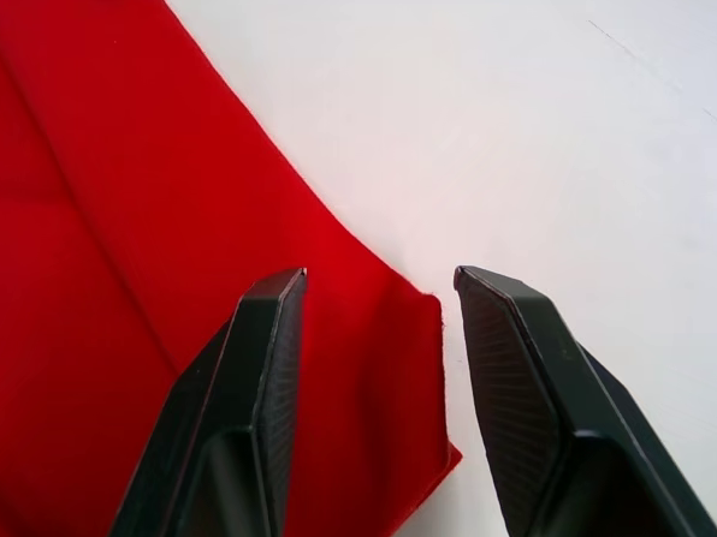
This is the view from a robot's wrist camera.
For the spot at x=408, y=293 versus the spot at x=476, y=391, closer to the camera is the spot at x=476, y=391.
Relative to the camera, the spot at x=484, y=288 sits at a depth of 8.1 centimeters.
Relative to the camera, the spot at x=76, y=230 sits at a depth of 11.3 centimeters.
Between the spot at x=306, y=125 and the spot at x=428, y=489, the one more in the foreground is the spot at x=428, y=489.
